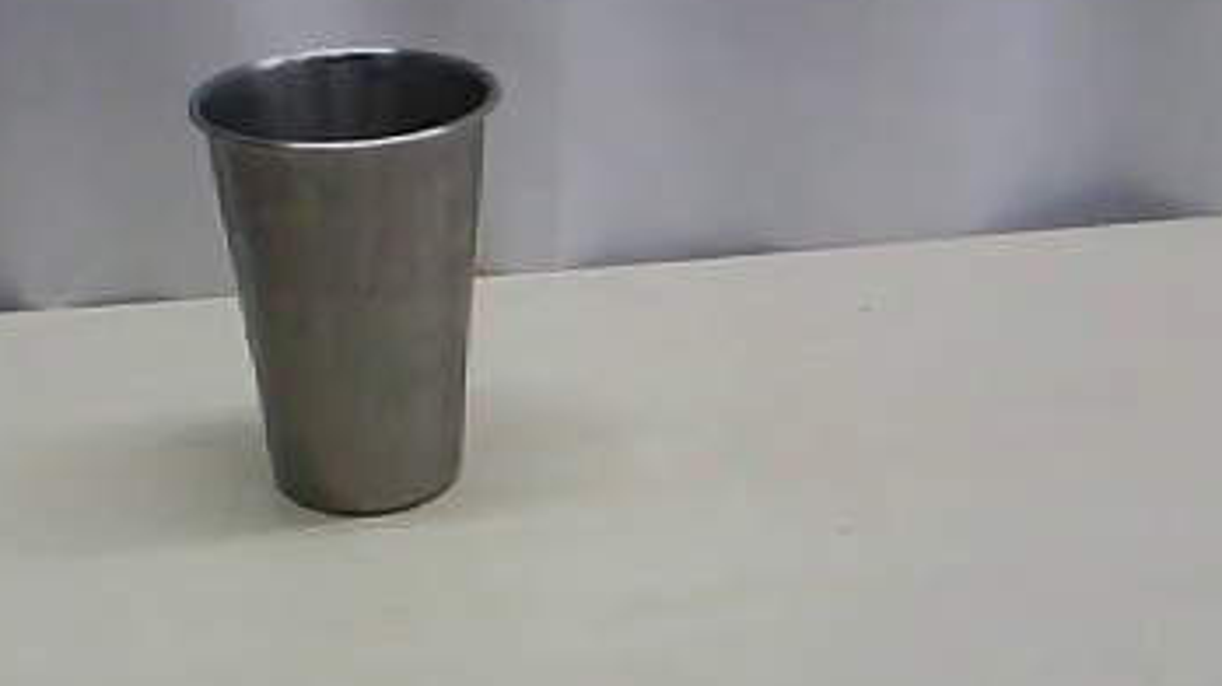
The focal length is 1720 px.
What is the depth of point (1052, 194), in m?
0.691
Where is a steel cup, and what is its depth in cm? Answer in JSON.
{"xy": [348, 278], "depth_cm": 47.5}
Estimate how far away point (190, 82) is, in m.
0.627
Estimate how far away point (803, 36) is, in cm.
64.1
